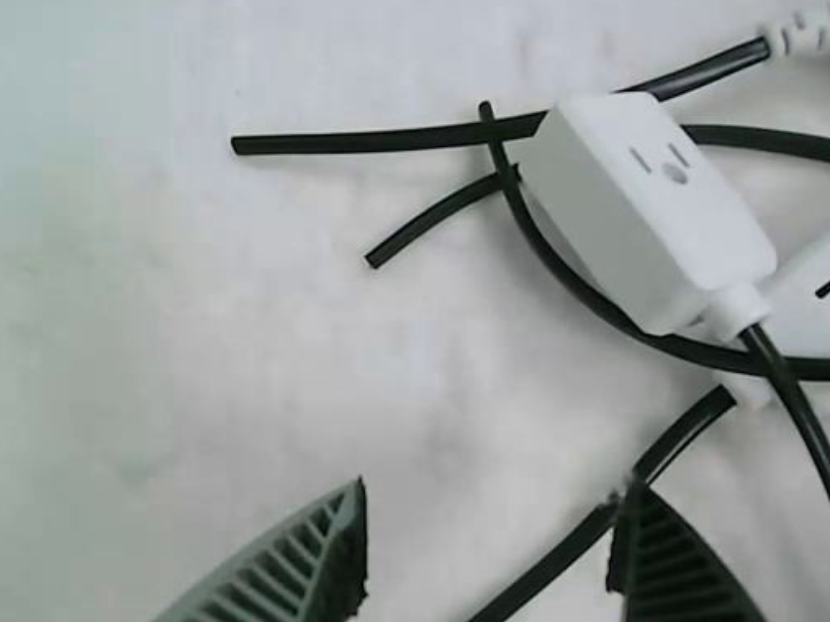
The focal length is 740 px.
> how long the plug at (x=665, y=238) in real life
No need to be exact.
Approximately 5 cm.
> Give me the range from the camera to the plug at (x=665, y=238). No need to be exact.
Approximately 13 cm.
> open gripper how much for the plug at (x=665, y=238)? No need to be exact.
Approximately 3 cm.
